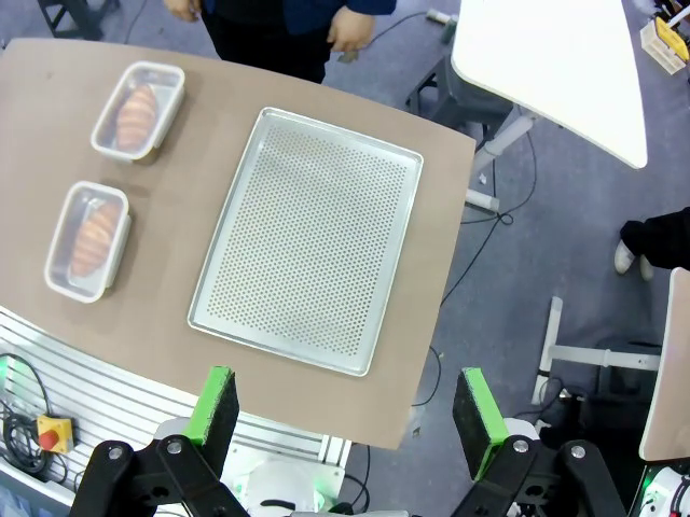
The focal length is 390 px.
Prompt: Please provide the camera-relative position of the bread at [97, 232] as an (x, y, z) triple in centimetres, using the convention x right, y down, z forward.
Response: (-44.2, -6.1, 59.5)

